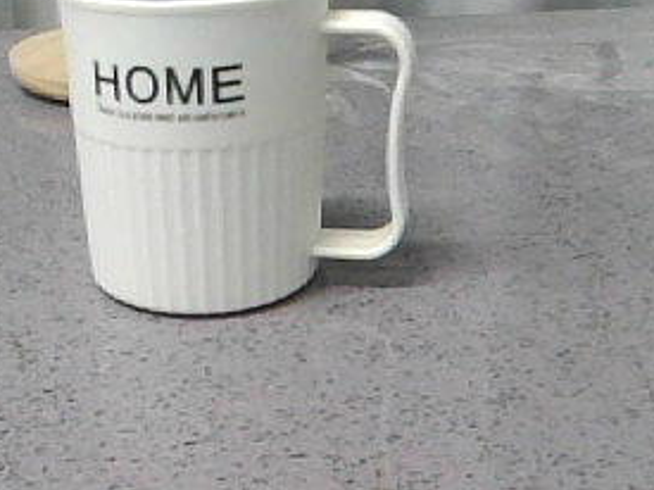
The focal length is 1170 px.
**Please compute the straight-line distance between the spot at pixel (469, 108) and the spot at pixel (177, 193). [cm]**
approx 26.1 centimeters

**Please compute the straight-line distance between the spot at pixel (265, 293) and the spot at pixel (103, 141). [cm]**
approx 7.0 centimeters

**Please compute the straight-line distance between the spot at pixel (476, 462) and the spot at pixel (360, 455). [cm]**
approx 2.9 centimeters

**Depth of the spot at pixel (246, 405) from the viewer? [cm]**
The spot at pixel (246, 405) sits about 31.6 centimeters away.

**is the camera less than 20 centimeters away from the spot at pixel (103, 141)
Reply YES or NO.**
NO

